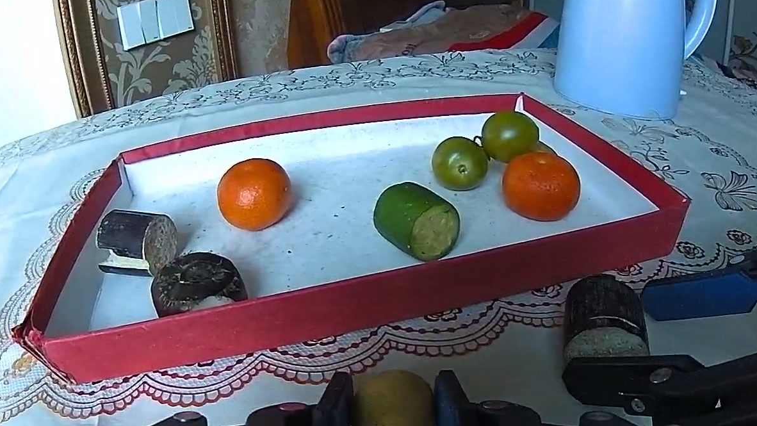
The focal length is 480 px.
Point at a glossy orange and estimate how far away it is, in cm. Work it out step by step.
Pixel: (253, 190)
Edges: (217, 197), (291, 191)
Apparent span = √((291 - 217)² + (197 - 191)²) = 74 px
Physical span ≈ 4.1 cm
Depth = focal length · physical span / apparent span = 480 · 4.1 / 74 = 26.6 cm
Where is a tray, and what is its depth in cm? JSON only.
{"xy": [100, 338], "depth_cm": 15.6}
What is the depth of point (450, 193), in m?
0.29
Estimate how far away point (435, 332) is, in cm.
19.8
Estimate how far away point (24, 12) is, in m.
0.55
